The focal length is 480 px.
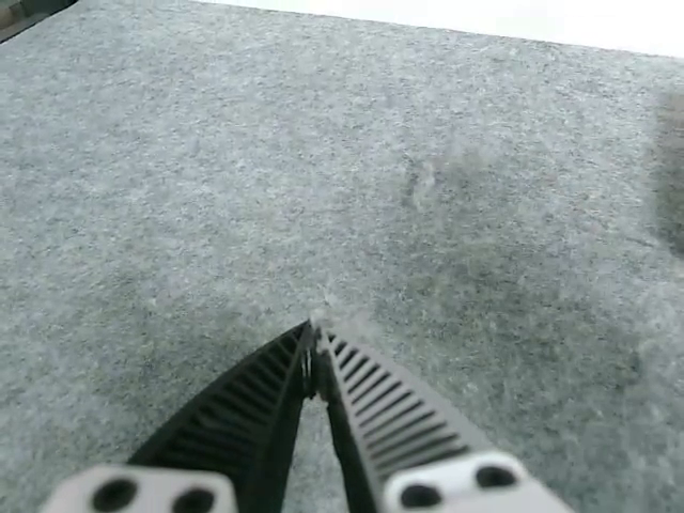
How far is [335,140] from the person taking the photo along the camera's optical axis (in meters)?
0.318

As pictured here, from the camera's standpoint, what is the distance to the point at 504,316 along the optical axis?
22.4 centimetres

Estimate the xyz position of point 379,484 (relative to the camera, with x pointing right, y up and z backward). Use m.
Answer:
(0.006, -0.037, -0.078)

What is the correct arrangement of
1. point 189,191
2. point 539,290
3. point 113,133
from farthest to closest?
1. point 113,133
2. point 189,191
3. point 539,290

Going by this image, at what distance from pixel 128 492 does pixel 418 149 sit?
27.0 centimetres

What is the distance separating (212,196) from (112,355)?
4.29 inches

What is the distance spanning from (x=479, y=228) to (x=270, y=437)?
7.83 inches

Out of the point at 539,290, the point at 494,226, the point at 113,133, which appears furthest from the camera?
the point at 113,133

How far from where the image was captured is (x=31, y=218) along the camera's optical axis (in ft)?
0.919

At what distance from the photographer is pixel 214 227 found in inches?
10.65

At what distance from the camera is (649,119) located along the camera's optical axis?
32.0 centimetres

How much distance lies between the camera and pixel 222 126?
0.333m

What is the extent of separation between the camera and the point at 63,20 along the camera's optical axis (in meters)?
0.457

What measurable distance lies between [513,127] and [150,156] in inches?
9.41

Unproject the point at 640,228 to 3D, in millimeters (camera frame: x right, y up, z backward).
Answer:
(158, 15, -257)

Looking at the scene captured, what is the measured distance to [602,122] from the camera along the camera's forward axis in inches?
12.56

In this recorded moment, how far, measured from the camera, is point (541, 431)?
7.46 inches

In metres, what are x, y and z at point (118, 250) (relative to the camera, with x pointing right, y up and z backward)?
(-0.122, 0.003, -0.261)

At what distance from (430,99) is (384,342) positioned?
0.663 feet

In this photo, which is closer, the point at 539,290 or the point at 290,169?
the point at 539,290

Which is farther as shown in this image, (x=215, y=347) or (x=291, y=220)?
(x=291, y=220)

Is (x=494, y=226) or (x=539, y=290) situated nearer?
(x=539, y=290)

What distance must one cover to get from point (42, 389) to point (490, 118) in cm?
30.0
